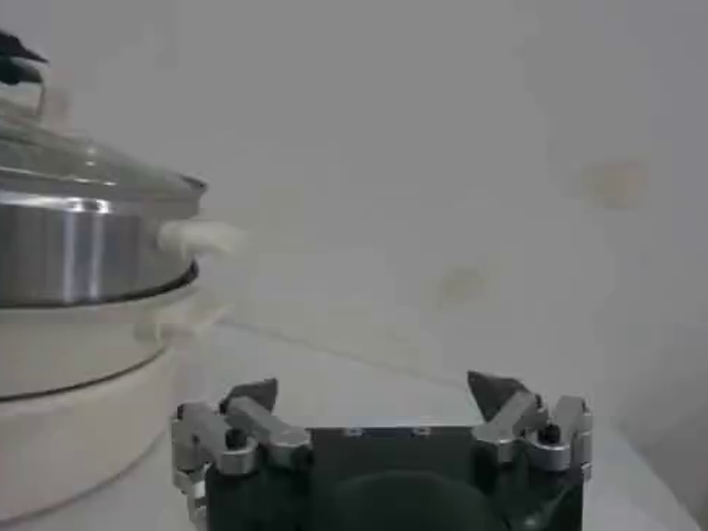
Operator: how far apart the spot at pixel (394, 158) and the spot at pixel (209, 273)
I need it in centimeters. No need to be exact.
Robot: 31 cm
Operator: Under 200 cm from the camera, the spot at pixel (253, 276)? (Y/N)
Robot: Y
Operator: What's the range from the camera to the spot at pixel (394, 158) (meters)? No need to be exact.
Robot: 0.62 m
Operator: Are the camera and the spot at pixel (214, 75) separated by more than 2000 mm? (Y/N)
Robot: N
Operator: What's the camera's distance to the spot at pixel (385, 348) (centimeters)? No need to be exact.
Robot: 67 cm
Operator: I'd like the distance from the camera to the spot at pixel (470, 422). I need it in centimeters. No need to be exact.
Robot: 55 cm
